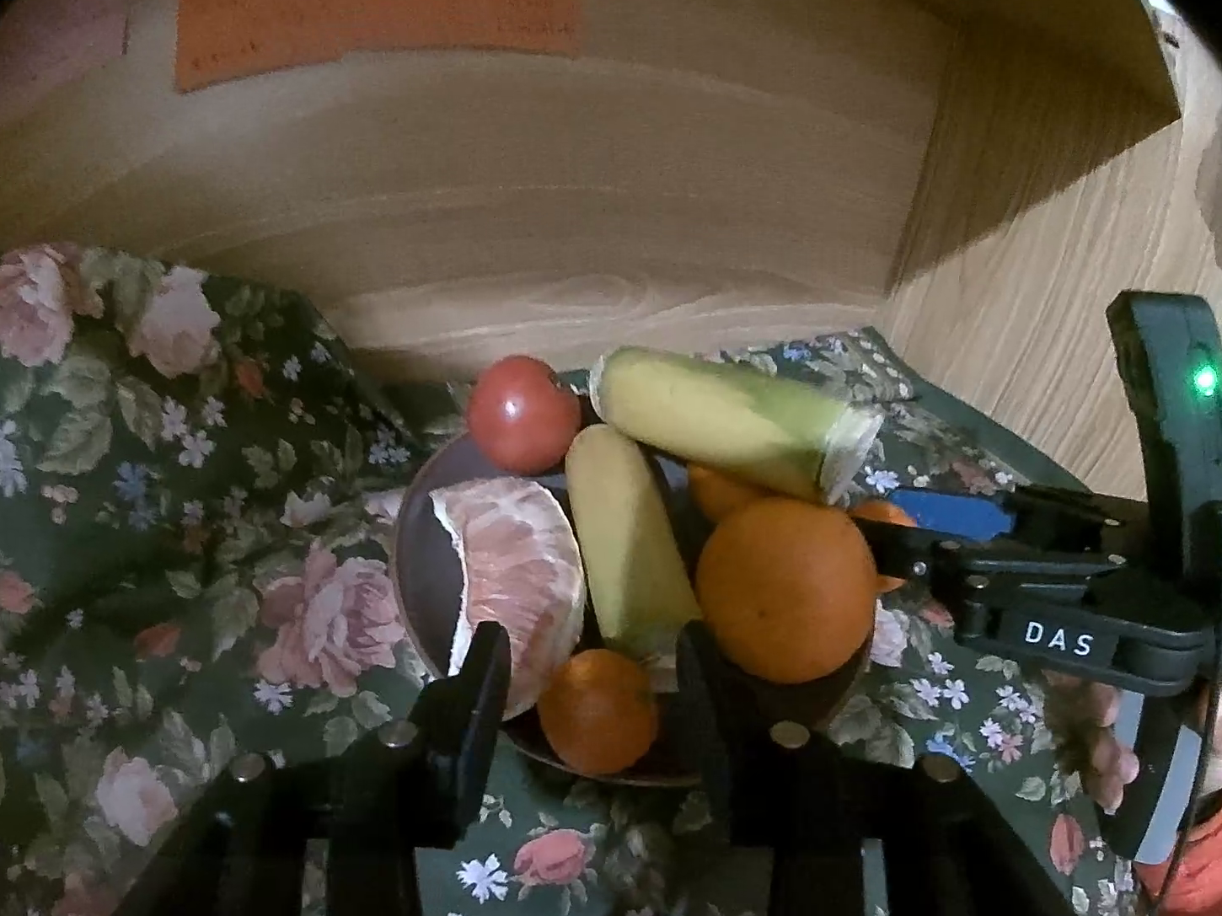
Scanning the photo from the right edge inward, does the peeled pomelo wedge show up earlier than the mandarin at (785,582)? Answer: no
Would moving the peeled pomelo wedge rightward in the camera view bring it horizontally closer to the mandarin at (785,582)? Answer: yes
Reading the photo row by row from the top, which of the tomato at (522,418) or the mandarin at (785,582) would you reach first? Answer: the tomato
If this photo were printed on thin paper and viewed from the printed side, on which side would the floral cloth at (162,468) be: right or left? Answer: left
